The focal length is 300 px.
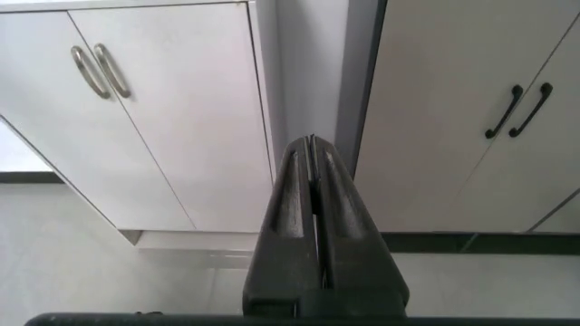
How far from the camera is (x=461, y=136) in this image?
26.79 inches

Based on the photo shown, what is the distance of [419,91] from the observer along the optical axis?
571 millimetres

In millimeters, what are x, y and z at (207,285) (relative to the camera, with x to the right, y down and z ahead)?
(-255, 404, 946)

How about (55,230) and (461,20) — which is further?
(55,230)

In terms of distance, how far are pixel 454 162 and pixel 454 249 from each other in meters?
0.413

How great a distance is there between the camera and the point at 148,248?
39.67 inches

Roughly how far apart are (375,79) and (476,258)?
2.634 feet

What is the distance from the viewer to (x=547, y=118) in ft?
2.170

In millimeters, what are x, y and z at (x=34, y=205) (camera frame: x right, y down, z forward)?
(-948, 169, 1103)

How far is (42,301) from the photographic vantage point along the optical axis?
0.937 metres

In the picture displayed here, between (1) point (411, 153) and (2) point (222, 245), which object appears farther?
(2) point (222, 245)

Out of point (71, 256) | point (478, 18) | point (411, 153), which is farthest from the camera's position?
point (71, 256)

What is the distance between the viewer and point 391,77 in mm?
543

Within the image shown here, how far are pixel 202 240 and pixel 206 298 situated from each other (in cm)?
18.6

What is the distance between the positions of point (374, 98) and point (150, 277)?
888 millimetres

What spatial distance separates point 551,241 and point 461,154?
2.051ft

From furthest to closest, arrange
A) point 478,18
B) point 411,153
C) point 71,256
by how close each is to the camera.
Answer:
1. point 71,256
2. point 411,153
3. point 478,18

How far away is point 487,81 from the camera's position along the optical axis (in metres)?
0.561

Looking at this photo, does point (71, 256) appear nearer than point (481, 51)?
No

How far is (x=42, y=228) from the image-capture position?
1.051 metres

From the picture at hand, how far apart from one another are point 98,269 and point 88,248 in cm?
8.7

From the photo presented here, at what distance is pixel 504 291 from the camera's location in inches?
36.50

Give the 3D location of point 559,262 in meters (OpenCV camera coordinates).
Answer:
(0.911, 0.342, 0.974)
